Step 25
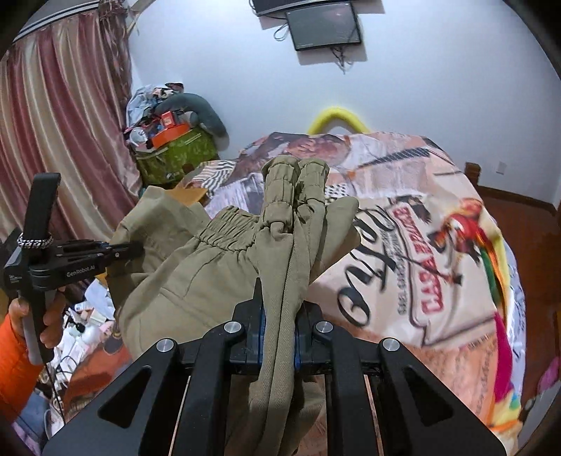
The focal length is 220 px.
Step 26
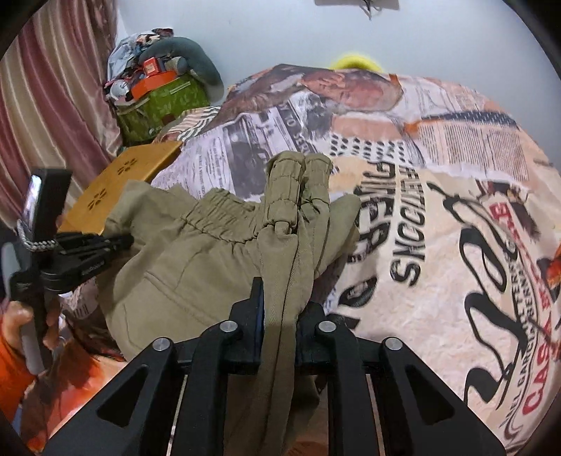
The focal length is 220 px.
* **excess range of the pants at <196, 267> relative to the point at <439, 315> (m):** 0.060
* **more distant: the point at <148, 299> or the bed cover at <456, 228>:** point at <148, 299>
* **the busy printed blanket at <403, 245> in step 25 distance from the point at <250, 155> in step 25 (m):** 0.580
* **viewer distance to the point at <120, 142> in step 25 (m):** 1.398
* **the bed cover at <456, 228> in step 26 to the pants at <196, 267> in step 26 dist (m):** 0.200
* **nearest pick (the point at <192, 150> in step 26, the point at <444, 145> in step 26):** point at <444, 145> in step 26
